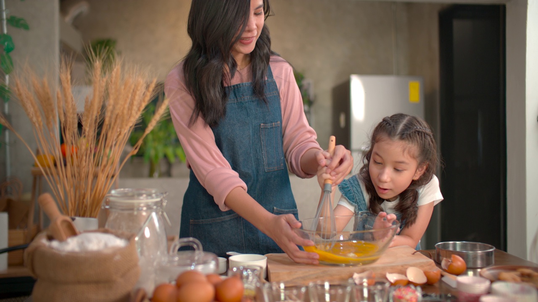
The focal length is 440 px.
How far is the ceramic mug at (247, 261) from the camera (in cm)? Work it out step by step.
Opposite edges: (228, 257), (266, 267)
Physical size ≈ 9.0 cm
Apparent size = √((266 - 228)² + (267 - 257)²) = 39 px
Depth = focal length × physical size / apparent size = 440 × 9.0 / 39 = 101.5 cm
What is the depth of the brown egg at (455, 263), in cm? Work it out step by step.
Opposite edges: (441, 265), (466, 265)
Physical size ≈ 5.8 cm
Apparent size = 466 - 441 = 25 px
Depth = focal length × physical size / apparent size = 440 × 5.8 / 25 = 102.1 cm
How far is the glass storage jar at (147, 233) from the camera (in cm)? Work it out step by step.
Opposite edges: (137, 189), (148, 296)
Physical size ≈ 20.3 cm
Apparent size = √((148 - 137)² + (296 - 189)²) = 108 px
Depth = focal length × physical size / apparent size = 440 × 20.3 / 108 = 82.7 cm
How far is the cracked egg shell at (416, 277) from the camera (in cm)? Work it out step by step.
Opposite edges: (406, 276), (426, 276)
Physical size ≈ 4.2 cm
Apparent size = 426 - 406 = 20 px
Depth = focal length × physical size / apparent size = 440 × 4.2 / 20 = 92.4 cm
